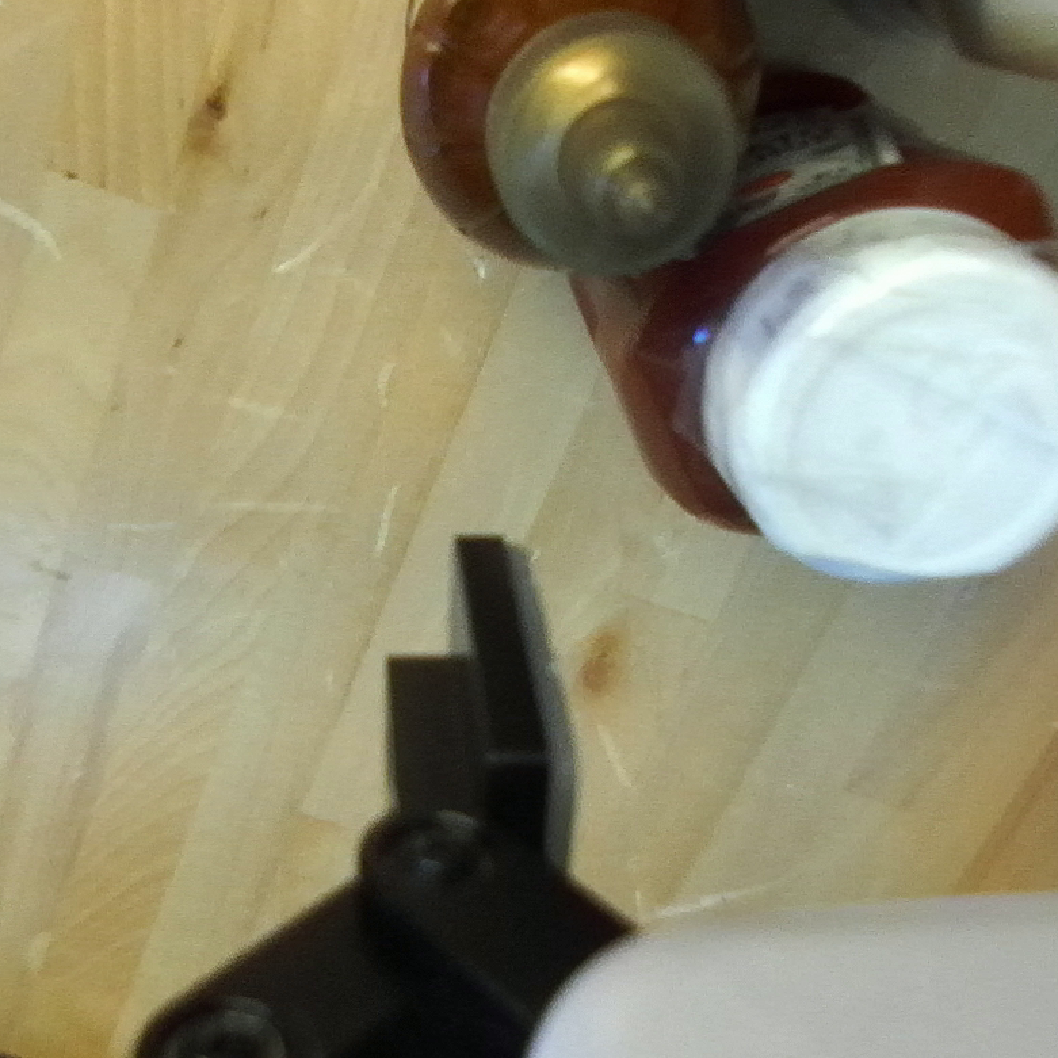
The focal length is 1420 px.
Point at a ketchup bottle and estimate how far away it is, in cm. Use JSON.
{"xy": [860, 358], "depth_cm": 19.2}
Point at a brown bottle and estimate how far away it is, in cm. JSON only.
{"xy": [581, 44], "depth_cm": 17.9}
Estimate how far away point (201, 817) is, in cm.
41.2
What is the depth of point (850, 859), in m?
0.41
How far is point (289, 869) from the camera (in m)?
0.42
